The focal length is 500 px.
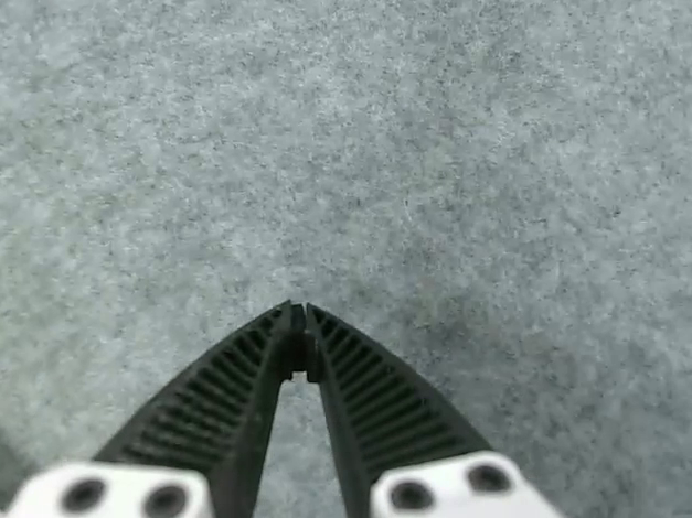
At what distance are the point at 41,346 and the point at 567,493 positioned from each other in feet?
0.69

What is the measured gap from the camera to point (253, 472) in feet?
0.32

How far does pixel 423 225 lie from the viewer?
20.6 centimetres

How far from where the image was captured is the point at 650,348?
20.0 cm

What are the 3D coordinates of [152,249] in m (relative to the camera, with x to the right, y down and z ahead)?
(-0.079, -0.004, 0.203)

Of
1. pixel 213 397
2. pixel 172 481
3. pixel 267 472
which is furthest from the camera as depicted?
pixel 267 472

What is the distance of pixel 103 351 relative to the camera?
197 mm

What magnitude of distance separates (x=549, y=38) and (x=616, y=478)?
180 millimetres

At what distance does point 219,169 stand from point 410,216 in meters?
0.08

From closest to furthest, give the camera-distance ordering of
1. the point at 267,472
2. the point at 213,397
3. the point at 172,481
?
the point at 172,481, the point at 213,397, the point at 267,472

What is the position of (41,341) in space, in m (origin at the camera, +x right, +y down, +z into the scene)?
(-0.120, 0.032, 0.197)

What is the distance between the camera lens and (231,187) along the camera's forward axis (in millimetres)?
208

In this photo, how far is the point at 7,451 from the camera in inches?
7.45

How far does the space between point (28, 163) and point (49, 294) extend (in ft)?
0.19

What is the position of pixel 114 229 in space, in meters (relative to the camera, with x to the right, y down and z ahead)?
(-0.095, -0.012, 0.204)

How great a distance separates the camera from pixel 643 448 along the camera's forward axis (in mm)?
194

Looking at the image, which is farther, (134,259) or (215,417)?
(134,259)

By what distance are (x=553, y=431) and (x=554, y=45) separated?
6.25 inches

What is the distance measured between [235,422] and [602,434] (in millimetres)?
160

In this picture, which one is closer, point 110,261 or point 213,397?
point 213,397

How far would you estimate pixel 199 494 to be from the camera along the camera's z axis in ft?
0.24

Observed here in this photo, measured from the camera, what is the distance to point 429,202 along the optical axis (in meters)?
0.21

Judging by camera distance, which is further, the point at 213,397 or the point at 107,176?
the point at 107,176
